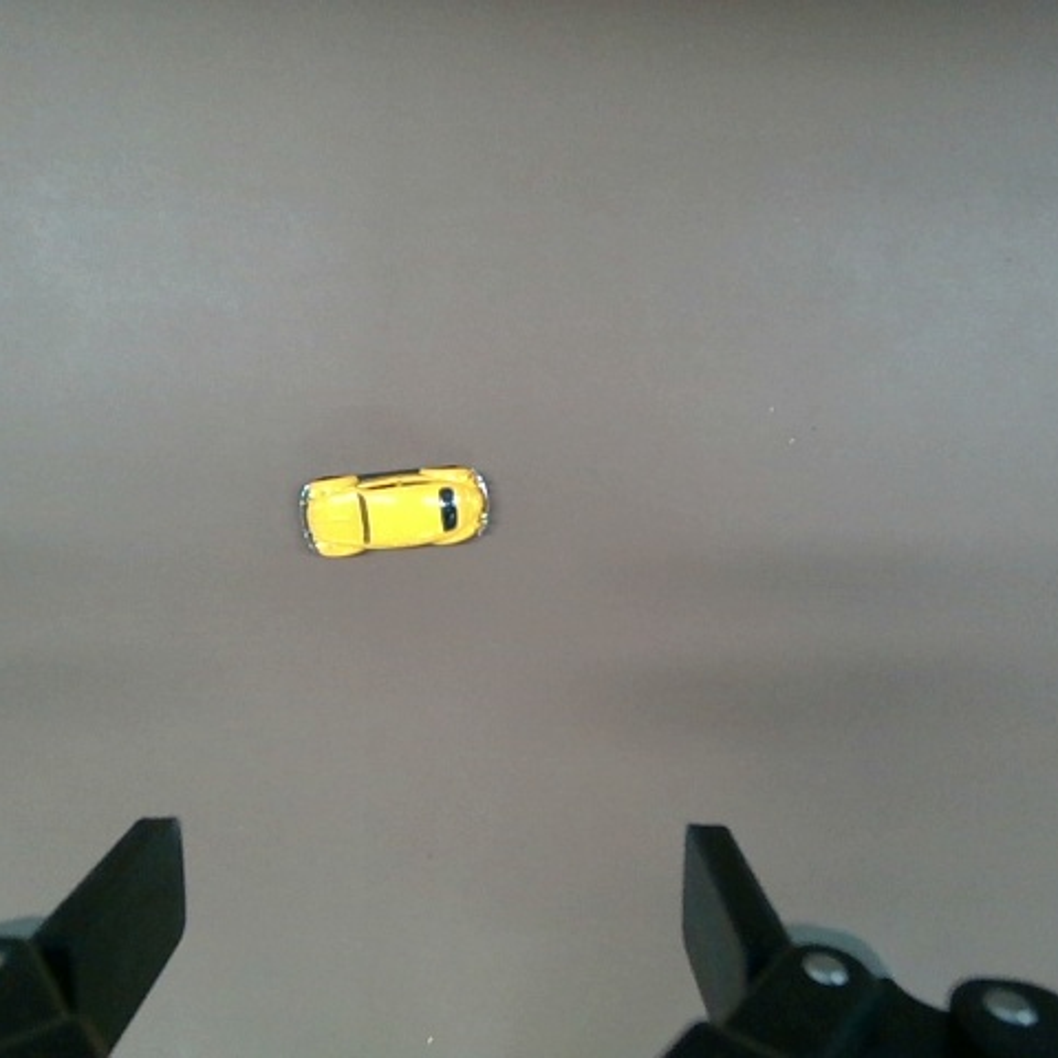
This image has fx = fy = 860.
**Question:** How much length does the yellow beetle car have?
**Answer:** Approximately 0.112 m.

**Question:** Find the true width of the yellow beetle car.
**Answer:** Approximately 0.043 m.

